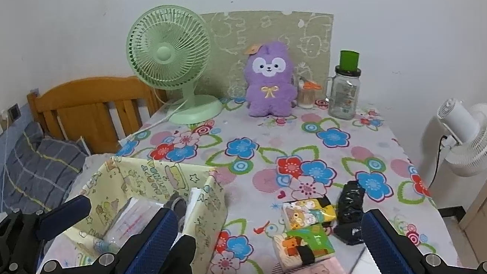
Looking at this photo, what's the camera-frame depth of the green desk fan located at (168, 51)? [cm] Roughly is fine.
About 44 cm.
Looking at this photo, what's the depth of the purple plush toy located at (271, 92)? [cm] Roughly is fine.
About 59 cm.
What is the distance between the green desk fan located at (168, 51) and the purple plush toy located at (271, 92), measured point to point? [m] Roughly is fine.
About 0.28 m.
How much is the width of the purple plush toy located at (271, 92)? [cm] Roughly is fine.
About 12 cm.
